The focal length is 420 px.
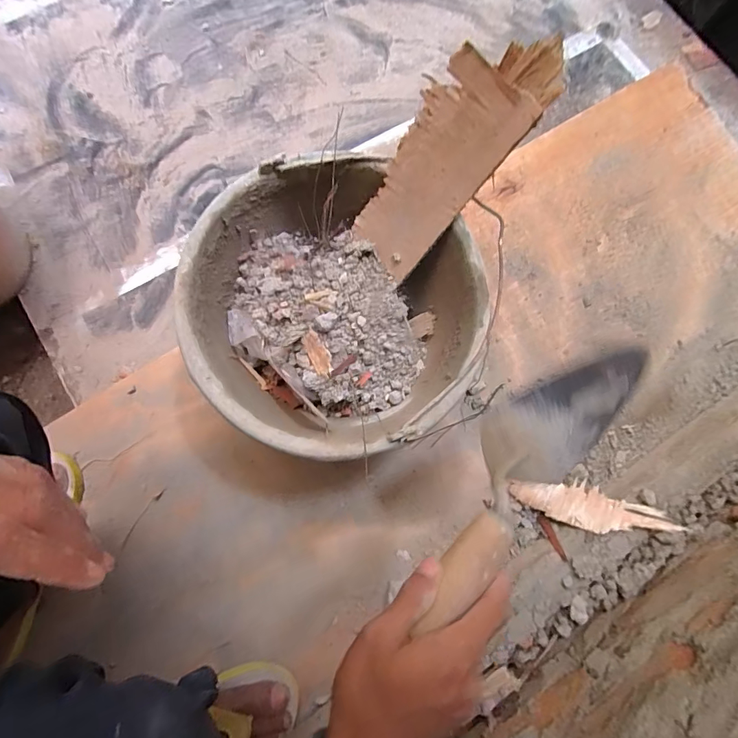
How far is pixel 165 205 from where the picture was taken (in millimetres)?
592

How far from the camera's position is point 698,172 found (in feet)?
1.945

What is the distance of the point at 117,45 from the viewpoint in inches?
25.71

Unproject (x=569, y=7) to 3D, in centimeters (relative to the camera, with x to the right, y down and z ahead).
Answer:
(33.8, -60.9, 70.4)

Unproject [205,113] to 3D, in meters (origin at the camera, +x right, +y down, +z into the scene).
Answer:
(-0.247, -0.386, 0.632)

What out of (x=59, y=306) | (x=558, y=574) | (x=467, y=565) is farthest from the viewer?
(x=59, y=306)

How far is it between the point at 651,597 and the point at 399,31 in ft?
2.825

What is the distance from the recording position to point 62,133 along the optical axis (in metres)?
0.609

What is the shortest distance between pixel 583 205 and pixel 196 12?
0.687 meters

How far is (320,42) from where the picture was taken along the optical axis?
675 millimetres

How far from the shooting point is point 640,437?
53.0 cm

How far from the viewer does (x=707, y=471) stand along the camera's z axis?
1.596 feet

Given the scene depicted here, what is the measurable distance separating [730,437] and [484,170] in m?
0.441

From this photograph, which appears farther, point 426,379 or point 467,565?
point 426,379

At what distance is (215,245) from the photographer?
375 millimetres

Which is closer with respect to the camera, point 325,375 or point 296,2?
point 325,375

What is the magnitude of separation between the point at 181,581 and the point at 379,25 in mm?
861

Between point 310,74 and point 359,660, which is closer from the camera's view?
point 359,660

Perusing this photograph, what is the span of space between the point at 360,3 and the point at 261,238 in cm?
56.2

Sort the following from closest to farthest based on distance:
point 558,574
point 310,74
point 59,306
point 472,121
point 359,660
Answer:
point 359,660
point 472,121
point 558,574
point 59,306
point 310,74

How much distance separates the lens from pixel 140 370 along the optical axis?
20.32 inches

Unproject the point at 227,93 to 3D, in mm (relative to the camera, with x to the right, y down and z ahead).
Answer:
(-218, -424, 643)

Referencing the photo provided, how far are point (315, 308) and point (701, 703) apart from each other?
417 millimetres
